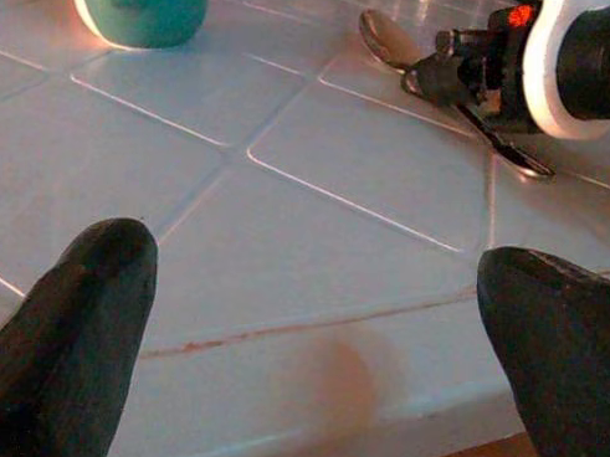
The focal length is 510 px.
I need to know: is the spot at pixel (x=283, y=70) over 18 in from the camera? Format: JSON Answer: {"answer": false}
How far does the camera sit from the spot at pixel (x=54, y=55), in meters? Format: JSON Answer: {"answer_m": 0.266}
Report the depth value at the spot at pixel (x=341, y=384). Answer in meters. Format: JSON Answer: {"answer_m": 0.132}
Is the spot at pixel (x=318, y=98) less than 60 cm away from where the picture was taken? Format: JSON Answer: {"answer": true}
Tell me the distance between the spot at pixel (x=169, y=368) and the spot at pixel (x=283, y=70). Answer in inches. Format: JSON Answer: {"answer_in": 8.6}
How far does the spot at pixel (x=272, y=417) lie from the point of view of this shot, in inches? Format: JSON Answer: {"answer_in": 4.8}
